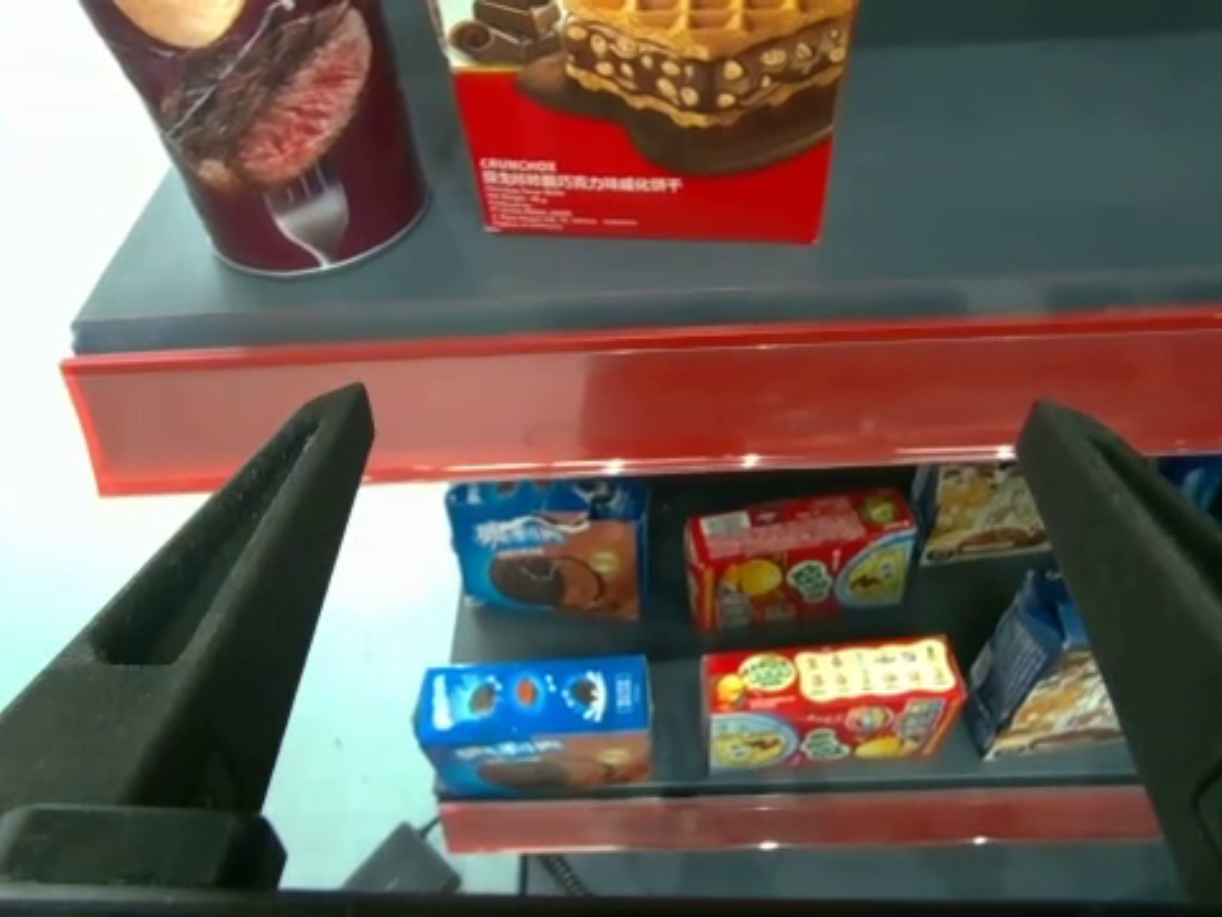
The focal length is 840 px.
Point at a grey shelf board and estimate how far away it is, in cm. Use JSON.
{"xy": [1164, 154], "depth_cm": 25.1}
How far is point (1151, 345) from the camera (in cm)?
21.7
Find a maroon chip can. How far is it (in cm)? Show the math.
Location: (263, 75)
Opposite edges: (166, 144), (398, 89)
Apparent size = sqrt((398 - 166)^2 + (144 - 89)^2) = 238 px
Physical size ≈ 5.9 cm
Depth = focal length * physical size / apparent size = 840 * 5.9 / 238 = 20.8 cm
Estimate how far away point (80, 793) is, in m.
0.067
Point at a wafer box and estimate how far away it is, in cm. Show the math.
Location: (647, 105)
Opposite edges: (464, 120), (833, 120)
Apparent size = 833 - 464 = 369 px
Physical size ≈ 9.3 cm
Depth = focal length * physical size / apparent size = 840 * 9.3 / 369 = 21.2 cm
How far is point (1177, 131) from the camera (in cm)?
25.9
